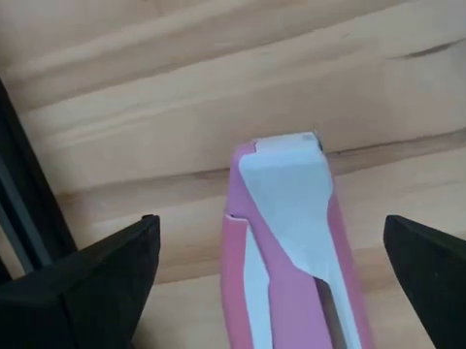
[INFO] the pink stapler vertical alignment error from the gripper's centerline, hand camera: 0.016 m down
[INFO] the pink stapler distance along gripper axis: 0.017 m
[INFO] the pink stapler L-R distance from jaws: 0.005 m to the right
